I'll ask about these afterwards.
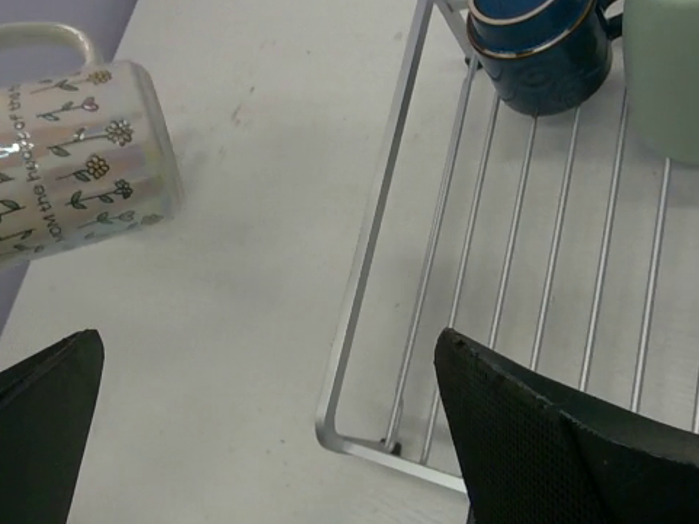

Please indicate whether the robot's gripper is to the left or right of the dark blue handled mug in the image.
left
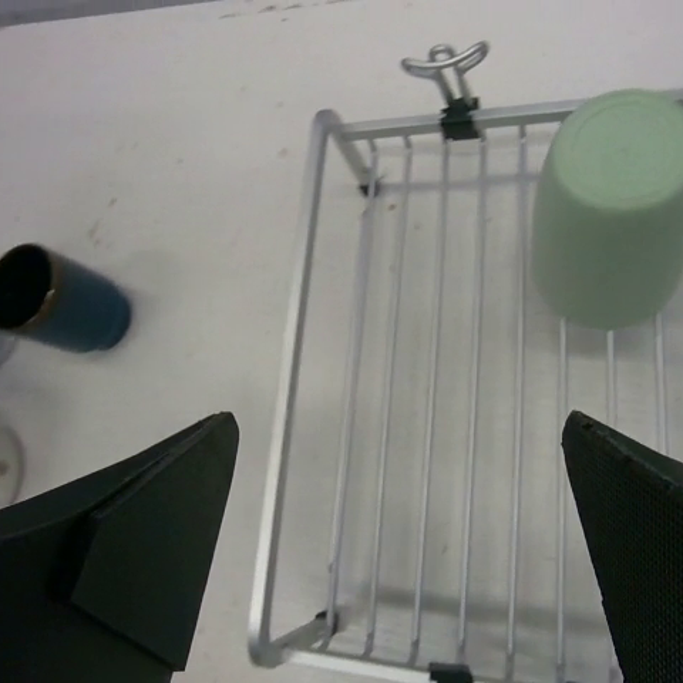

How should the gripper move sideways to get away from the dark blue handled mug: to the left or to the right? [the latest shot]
right
